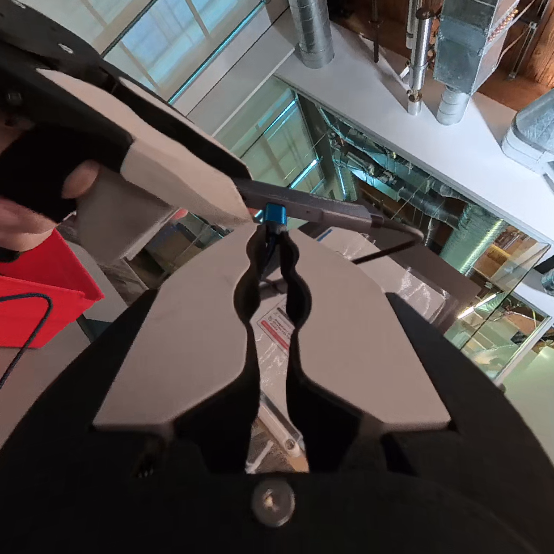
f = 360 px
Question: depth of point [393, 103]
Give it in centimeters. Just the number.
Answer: 303.0

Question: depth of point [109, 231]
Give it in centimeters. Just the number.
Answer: 14.7

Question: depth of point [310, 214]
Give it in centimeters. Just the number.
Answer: 16.2

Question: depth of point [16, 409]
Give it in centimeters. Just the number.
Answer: 38.3

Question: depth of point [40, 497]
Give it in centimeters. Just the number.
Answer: 5.7

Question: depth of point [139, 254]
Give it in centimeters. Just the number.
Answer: 412.3

